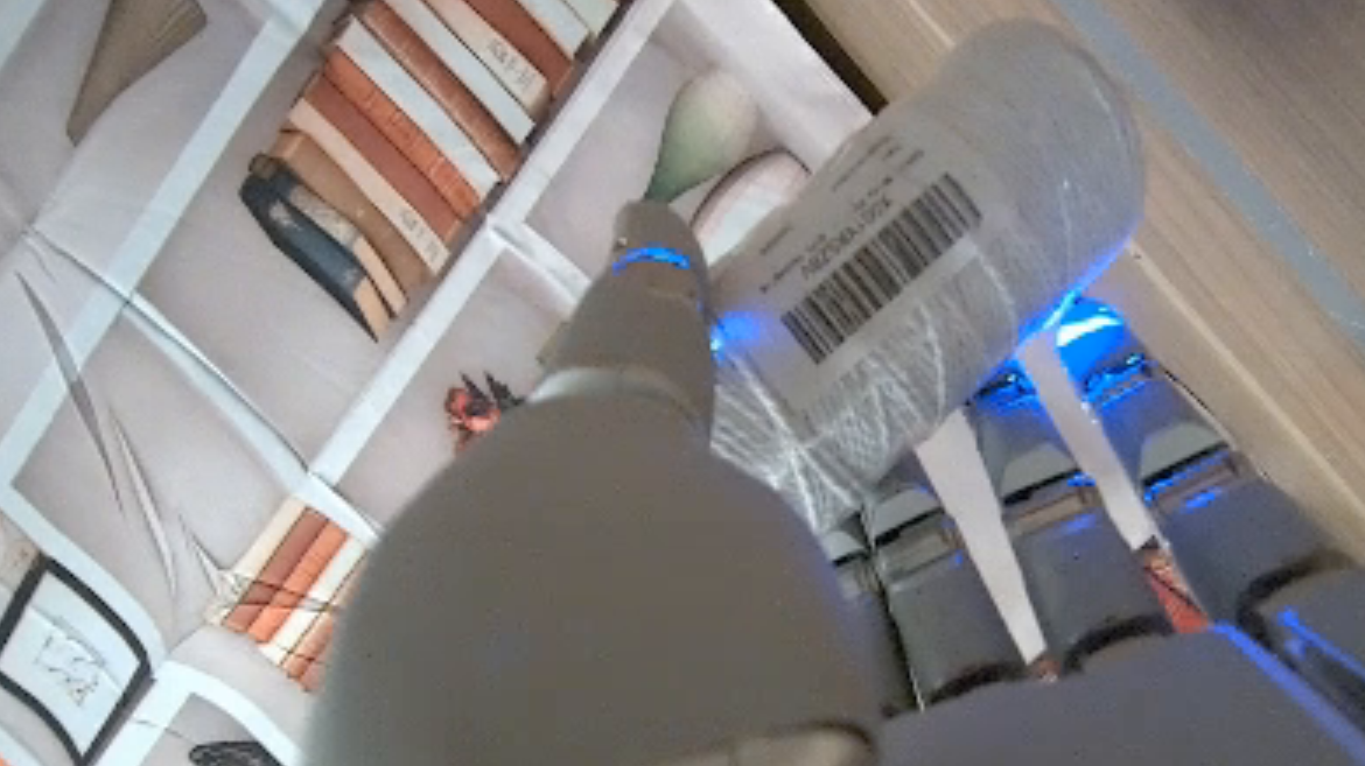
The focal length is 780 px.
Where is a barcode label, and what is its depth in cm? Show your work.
Position in the image: (939, 218)
Opposite edges: (800, 341), (967, 192)
Size in pixels = sqrt((967 - 800)**2 + (341 - 192)**2) = 224 px
Physical size ~ 3.4 cm
Depth = focal length * physical size / size in pixels = 780 * 3.4 / 224 = 11.8 cm
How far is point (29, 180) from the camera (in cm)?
48.5
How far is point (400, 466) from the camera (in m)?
0.492
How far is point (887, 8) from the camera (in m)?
0.356
